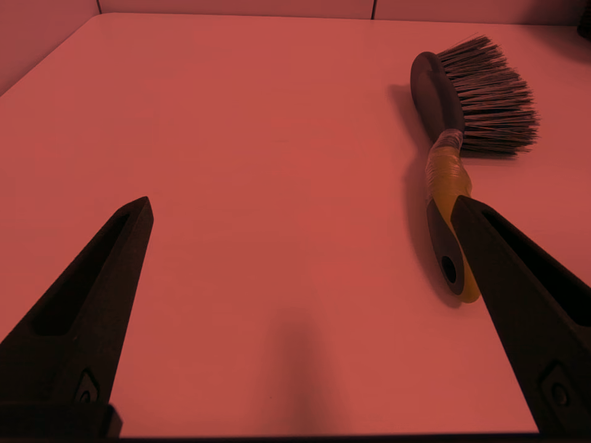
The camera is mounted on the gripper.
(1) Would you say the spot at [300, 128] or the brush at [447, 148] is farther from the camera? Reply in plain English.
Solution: My answer is the spot at [300, 128].
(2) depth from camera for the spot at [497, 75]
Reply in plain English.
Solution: Estimated at 0.343 meters.
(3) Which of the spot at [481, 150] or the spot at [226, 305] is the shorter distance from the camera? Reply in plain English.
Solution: The spot at [226, 305] is nearer.
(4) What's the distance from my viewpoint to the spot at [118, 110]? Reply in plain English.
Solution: Around 0.368 meters.
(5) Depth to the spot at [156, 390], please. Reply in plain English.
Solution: The depth is 0.177 meters.
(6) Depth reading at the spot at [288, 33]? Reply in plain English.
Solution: It's about 0.548 meters away.
